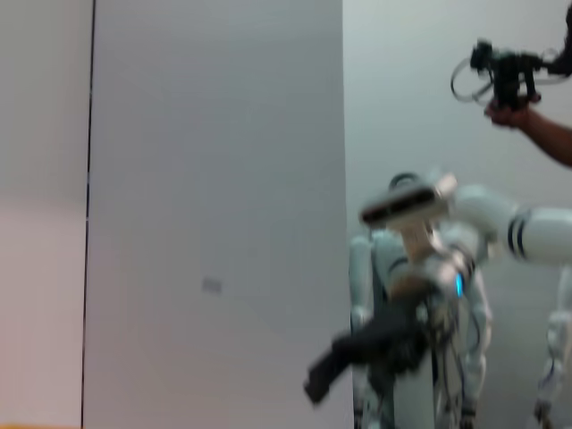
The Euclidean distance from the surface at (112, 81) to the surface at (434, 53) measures 207.0 cm.
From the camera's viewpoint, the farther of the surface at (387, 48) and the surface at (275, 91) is the surface at (387, 48).
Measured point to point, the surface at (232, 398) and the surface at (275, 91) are 45.7 cm apart.
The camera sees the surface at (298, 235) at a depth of 79.8 cm.
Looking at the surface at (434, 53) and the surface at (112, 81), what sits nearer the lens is the surface at (112, 81).
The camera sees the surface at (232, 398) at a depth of 78.2 cm.
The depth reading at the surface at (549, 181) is 250.2 cm.
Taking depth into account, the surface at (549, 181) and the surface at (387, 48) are 97.0 cm apart.
